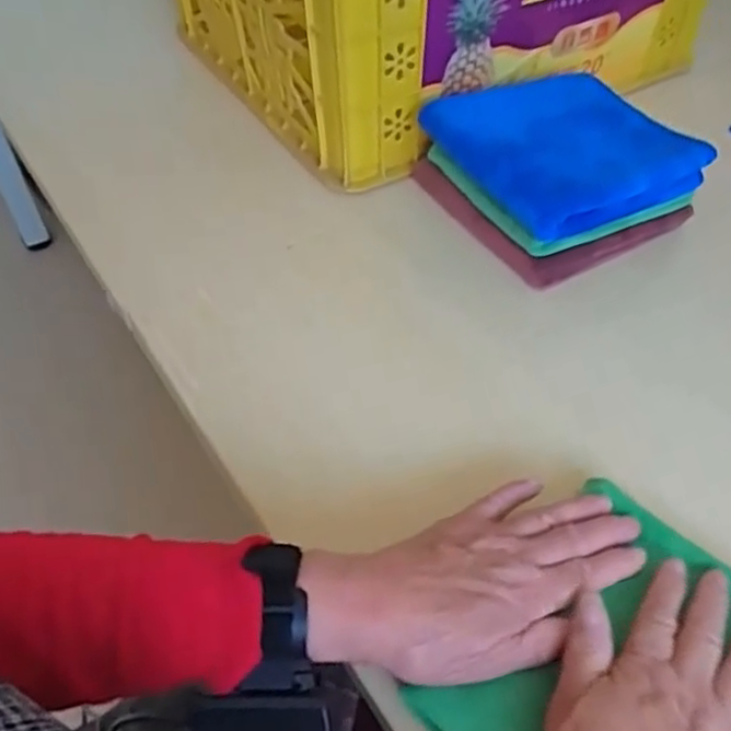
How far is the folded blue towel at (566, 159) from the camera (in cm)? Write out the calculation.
Opposite edges: (419, 112), (716, 153)
Real size ~ 24.6 cm
Size in the image = sqrt((716 - 419)**2 + (153 - 112)**2) = 300 px
Focal length ~ 770 px
Depth = focal length * real size / size in the image = 770 * 24.6 / 300 = 63.1 cm
